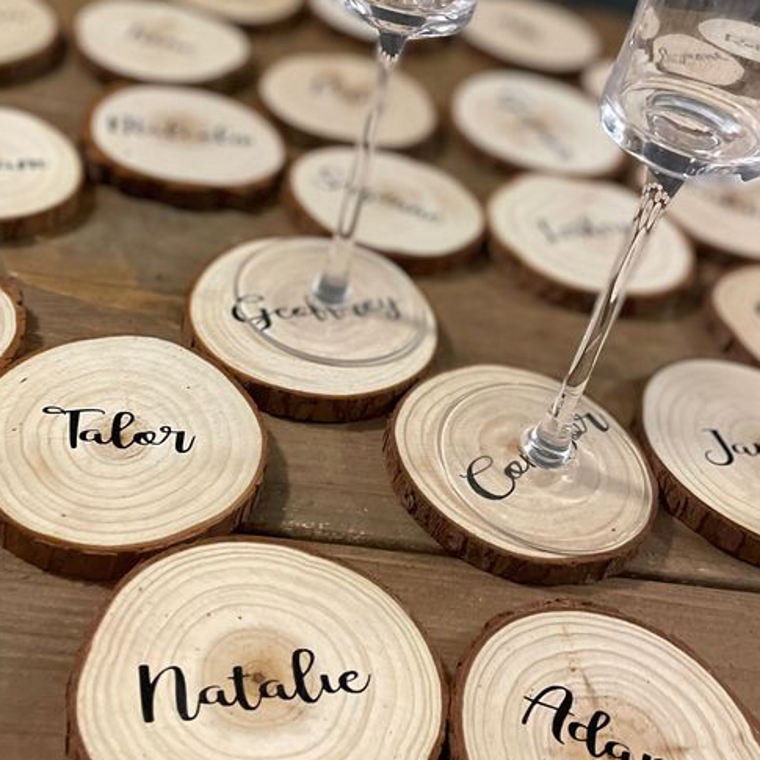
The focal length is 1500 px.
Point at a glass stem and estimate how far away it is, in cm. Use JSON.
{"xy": [596, 334], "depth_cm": 38.4}
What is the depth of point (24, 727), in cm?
32.2
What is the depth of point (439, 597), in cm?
36.7
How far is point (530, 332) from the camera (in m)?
0.467
